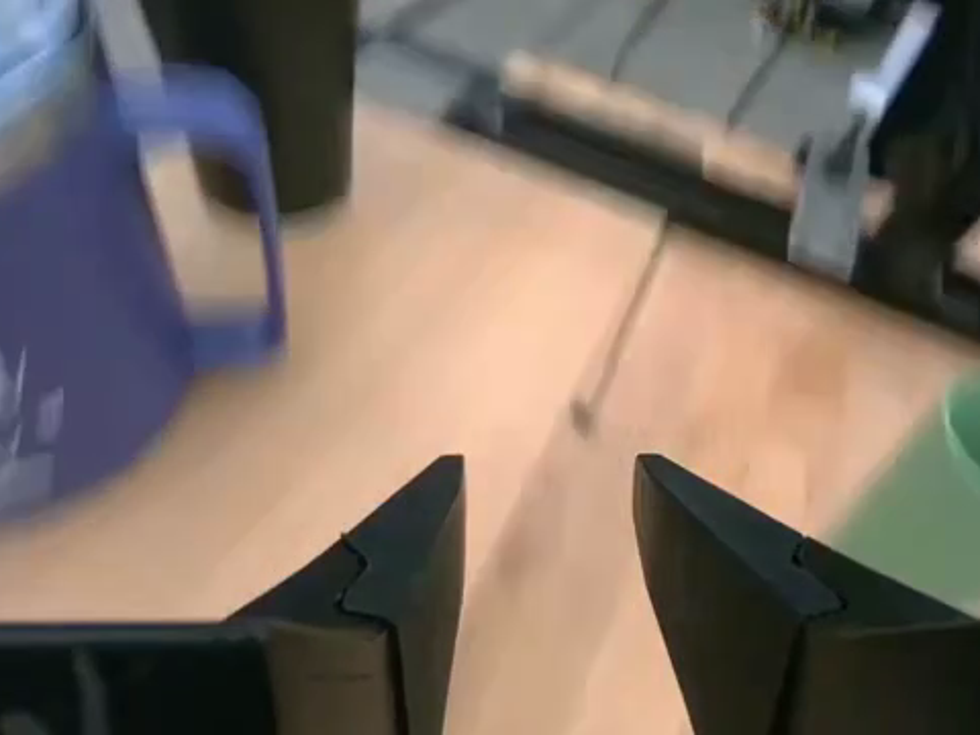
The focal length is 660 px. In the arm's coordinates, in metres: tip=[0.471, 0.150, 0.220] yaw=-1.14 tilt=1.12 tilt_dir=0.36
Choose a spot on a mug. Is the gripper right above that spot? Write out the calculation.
Mug: at (1, 348)
Going straight down, the gripper lands at: (492, 656)
Gap right in the picture: about -0.113 m
Gap up in the picture: about 0.037 m
Picture right, in the arm's axes = (cos(yaw), sin(yaw)) = (cos(-1.14), sin(-1.14)) = (0.418, -0.909)
Picture up, in the arm's axes = (-sin(yaw), cos(yaw)) = (0.909, 0.418)
Move = gap right * picture right + gap up * picture up = -0.113 * (0.418, -0.909) + 0.037 * (0.909, 0.418) = (-0.014, 0.118) m
New position = tip + move = (0.471, 0.150) + (-0.014, 0.118) = (0.457, 0.268) m
Length of the move = sqrt((-0.014)^2 + 0.118^2) = 0.119 m
Lined up (within 0.02 m)? 0.119 >= 0.02, so no
